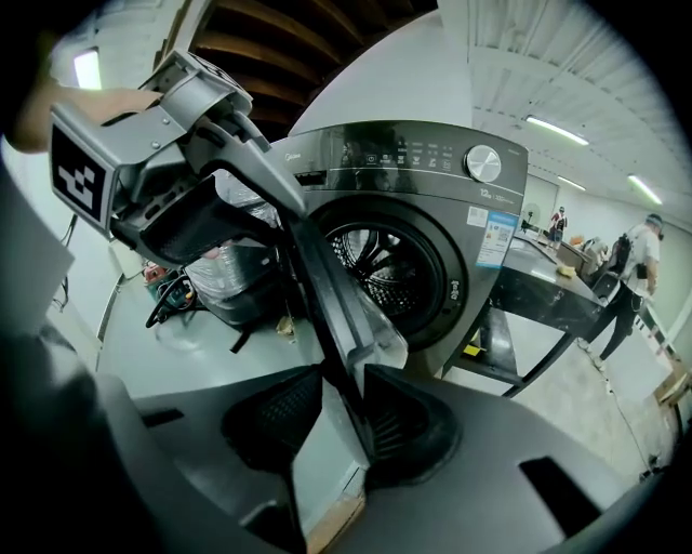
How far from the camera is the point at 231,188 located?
60.7 cm

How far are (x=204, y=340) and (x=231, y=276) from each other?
1.605ft

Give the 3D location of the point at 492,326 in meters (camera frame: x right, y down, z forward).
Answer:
(0.861, 0.250, 0.762)

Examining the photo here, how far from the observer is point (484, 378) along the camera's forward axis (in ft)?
1.91

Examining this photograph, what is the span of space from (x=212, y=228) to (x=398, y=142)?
30.2cm

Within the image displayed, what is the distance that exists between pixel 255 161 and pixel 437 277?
36.6 cm

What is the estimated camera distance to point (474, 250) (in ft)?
0.86

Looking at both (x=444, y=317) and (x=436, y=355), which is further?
(x=436, y=355)

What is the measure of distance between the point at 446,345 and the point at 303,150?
0.61 metres

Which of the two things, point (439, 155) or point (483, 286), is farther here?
point (483, 286)

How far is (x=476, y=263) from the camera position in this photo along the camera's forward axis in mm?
273

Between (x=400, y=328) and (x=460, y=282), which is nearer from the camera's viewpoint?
(x=460, y=282)

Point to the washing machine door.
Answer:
[324, 297]

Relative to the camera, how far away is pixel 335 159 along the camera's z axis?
0.896 ft

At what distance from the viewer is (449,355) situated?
0.43 meters

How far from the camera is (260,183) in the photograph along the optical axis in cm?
9.9

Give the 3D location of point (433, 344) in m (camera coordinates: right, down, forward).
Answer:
(0.249, 0.176, 0.426)

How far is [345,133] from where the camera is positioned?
0.24 metres
